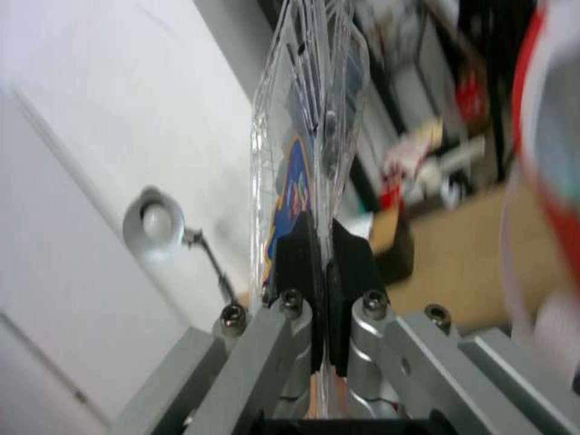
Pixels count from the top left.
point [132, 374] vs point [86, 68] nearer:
Point [86, 68]
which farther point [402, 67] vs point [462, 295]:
Point [402, 67]
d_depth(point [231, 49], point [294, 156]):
577 millimetres
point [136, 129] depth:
926 millimetres
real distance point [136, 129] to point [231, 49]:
407 millimetres
